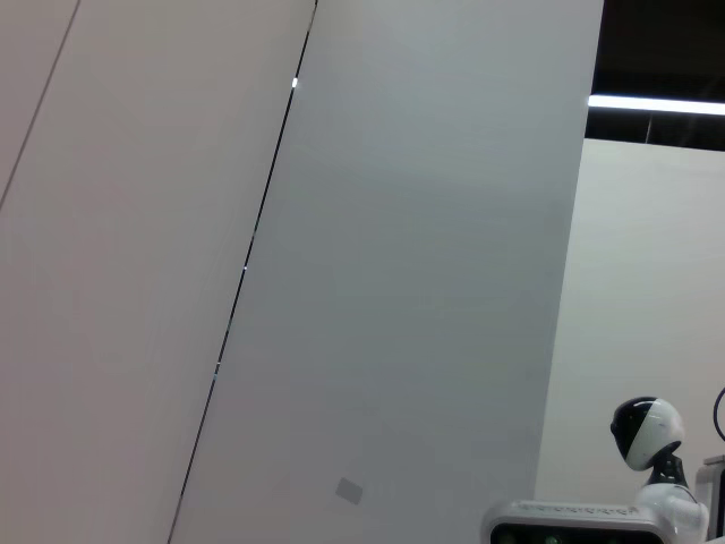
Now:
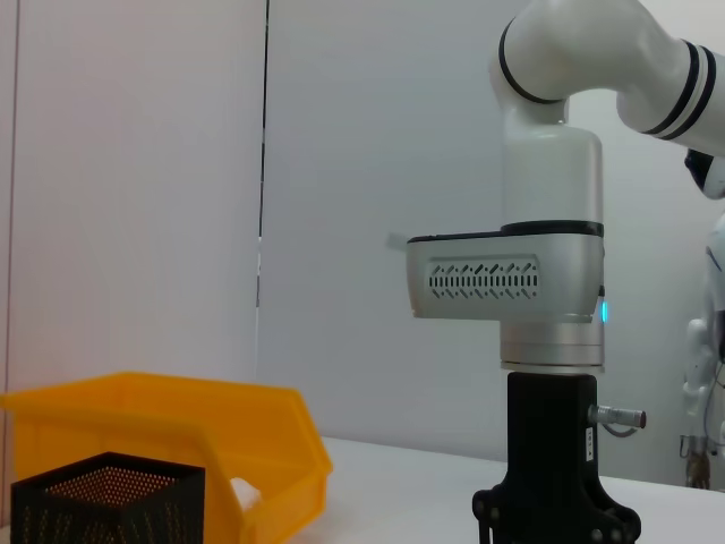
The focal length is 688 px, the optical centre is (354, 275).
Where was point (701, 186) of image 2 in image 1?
[624, 455]
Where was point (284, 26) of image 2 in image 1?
[272, 237]
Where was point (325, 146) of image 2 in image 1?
[289, 367]
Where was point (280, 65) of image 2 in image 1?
[259, 273]
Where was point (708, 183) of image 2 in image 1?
[632, 453]
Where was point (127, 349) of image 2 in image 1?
out of view
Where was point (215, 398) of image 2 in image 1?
out of view
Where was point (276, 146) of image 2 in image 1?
[236, 355]
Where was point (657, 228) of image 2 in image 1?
[575, 486]
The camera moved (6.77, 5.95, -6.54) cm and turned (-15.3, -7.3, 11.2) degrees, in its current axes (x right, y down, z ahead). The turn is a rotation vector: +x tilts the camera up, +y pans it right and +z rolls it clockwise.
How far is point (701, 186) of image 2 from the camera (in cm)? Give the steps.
In image 1: (624, 455)
Lens distortion: small
With the camera's turn undone = (624, 455) rotated by (15.3, 7.3, -11.2) degrees = (737, 207)
Disparity in x = 737 − 701 = 36 px
Pixels from centre = 737 − 354 = 383 px
Depth = (focal length × move right − pixels from centre × move ahead) ÷ disparity = (688 × 6.77 − 383 × (-6.54)) ÷ 36 = (4657.76 − (-2504.82)) ÷ 36 = 7162.58 ÷ 36 = 199.0 cm
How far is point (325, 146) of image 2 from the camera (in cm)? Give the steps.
In image 1: (289, 367)
Lens distortion: small
With the camera's turn undone = (289, 367) rotated by (15.3, 7.3, -11.2) degrees = (378, 185)
Disparity in x = 378 − 325 = 53 px
Pixels from centre = 378 − 354 = 24 px
Depth = (focal length × move right − pixels from centre × move ahead) ÷ disparity = (688 × 6.77 − 24 × (-6.54)) ÷ 53 = (4657.76 − (-156.96)) ÷ 53 = 4814.72 ÷ 53 = 90.8 cm
